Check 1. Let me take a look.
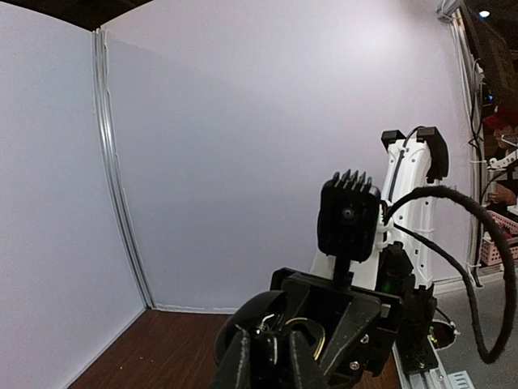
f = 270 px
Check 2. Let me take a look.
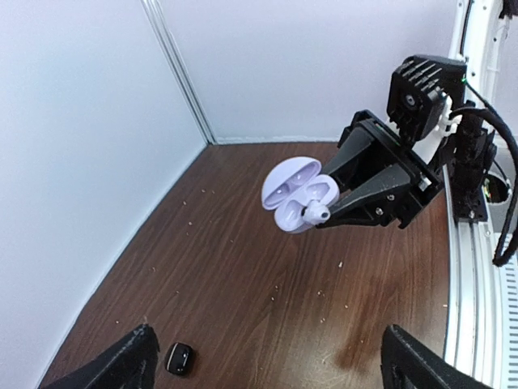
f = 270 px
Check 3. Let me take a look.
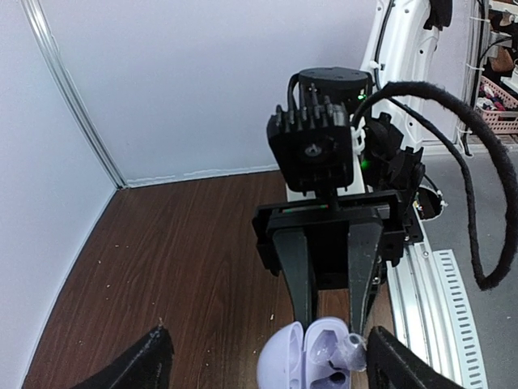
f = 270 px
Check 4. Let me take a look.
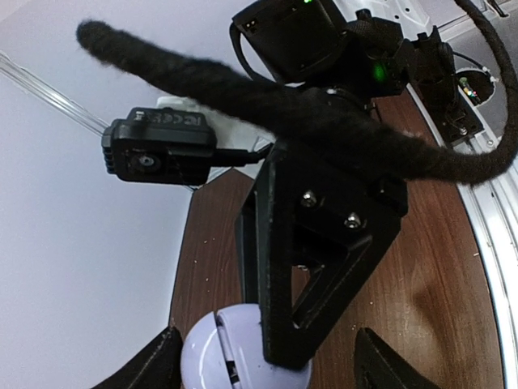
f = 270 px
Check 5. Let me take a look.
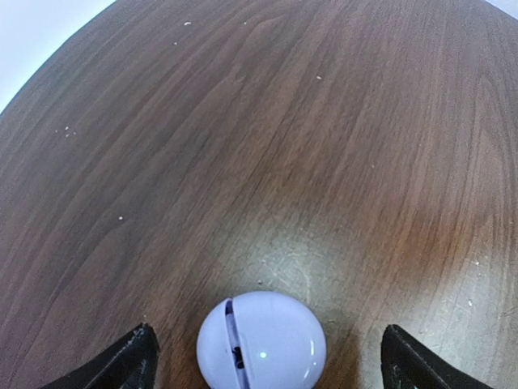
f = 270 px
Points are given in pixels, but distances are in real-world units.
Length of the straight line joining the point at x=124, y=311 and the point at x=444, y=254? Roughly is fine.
6 in
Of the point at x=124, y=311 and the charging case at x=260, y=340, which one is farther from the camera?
The point at x=124, y=311
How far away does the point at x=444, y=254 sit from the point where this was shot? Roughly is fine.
5 in
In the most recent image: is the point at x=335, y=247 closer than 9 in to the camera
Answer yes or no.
Yes
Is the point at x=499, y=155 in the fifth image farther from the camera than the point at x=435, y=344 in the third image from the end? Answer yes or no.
No
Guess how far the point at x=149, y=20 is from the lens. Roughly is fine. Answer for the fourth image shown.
19 in
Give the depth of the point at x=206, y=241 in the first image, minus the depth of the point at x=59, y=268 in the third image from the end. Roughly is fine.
9 in
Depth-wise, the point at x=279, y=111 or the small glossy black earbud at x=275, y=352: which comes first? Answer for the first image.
The small glossy black earbud at x=275, y=352
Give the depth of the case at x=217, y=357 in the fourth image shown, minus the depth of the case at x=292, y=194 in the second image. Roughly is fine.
-4 in
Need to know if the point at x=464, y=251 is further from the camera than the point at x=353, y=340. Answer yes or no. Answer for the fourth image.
No
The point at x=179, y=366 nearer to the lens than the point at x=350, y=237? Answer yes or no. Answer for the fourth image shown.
Yes
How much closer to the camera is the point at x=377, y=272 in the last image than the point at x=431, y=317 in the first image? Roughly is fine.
11 in
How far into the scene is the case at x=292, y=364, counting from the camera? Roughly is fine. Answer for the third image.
4 in
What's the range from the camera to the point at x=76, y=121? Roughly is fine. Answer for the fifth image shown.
7 in
